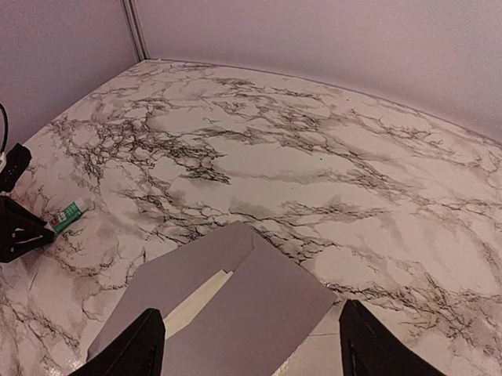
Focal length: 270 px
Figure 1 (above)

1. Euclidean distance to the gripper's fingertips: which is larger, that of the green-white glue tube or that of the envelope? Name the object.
green-white glue tube
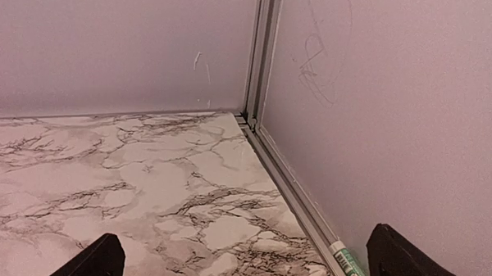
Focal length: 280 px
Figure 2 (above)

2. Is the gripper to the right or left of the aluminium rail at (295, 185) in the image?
left
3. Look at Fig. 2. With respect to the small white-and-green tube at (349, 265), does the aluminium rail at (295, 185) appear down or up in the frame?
up
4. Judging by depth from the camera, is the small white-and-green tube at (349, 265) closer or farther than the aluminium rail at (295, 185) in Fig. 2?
closer
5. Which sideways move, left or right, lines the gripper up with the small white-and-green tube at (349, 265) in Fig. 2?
right
